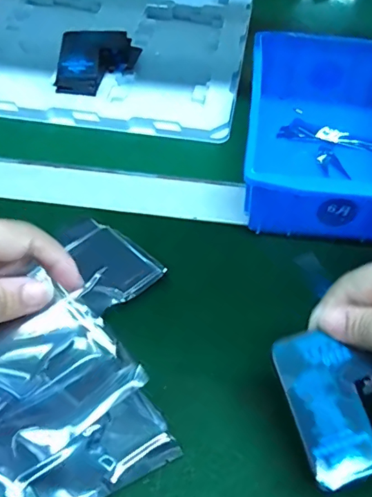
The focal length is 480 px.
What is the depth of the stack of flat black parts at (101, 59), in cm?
46.1
